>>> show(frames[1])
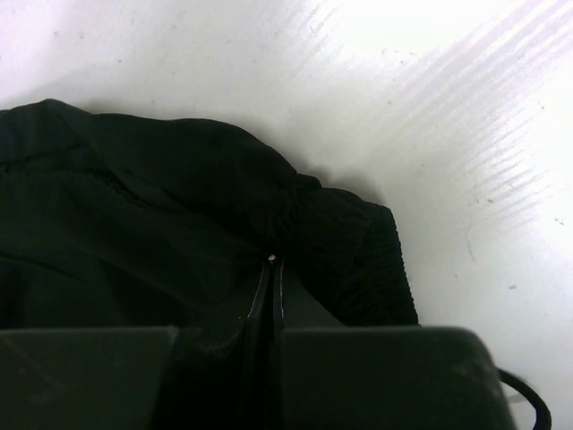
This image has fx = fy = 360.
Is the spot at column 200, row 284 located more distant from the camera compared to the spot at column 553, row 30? yes
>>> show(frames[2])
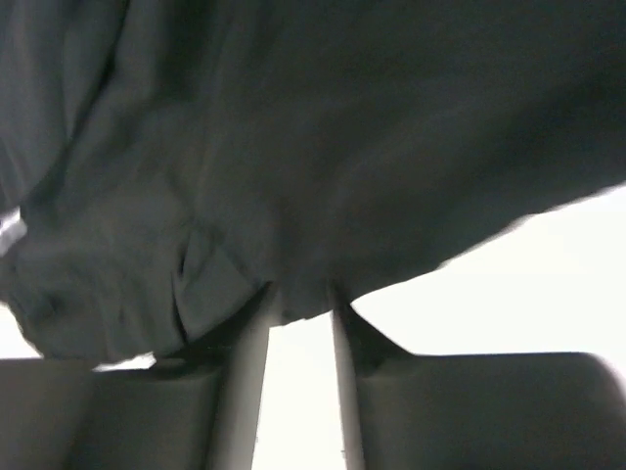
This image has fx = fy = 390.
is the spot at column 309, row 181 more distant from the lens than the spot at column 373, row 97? yes
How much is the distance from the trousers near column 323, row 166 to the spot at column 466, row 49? 7.4 centimeters
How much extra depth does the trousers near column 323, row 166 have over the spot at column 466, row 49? 4.2 centimeters
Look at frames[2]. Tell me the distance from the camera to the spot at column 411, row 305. 19.7 centimeters
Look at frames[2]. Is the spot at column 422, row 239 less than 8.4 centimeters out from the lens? no
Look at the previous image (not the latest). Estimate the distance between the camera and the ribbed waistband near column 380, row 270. 14.2 centimeters
